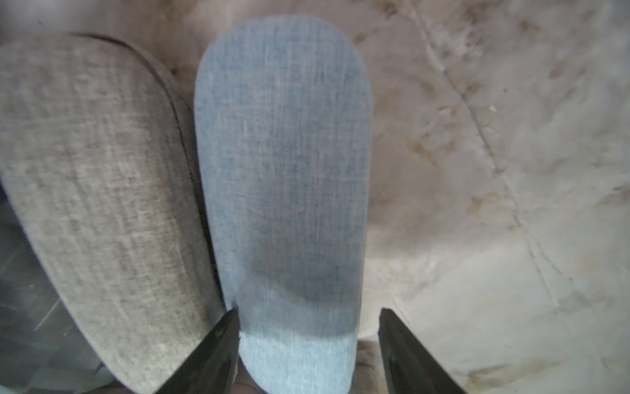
Does the grey fabric case @ [102, 187] lie left or right of the jaws? Tell me briefly.
Left, no doubt.
To aim at the grey fabric case @ [102, 187], must I shift up or down in what my camera sees? Tell me briefly.
Up, in its own frame.
